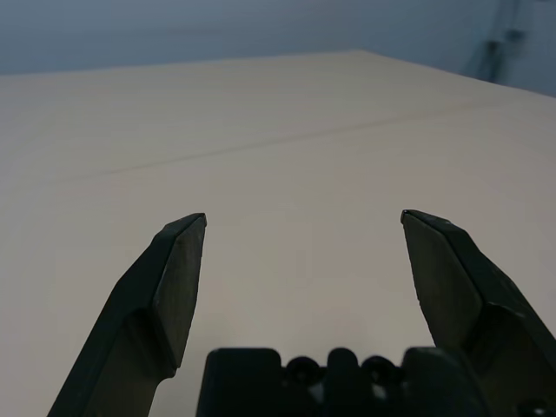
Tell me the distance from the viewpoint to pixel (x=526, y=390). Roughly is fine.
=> Around 69mm.
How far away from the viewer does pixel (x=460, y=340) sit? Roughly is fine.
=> Around 83mm.
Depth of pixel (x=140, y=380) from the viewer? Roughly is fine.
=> Around 81mm.
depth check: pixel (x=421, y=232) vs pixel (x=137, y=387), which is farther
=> Pixel (x=421, y=232).
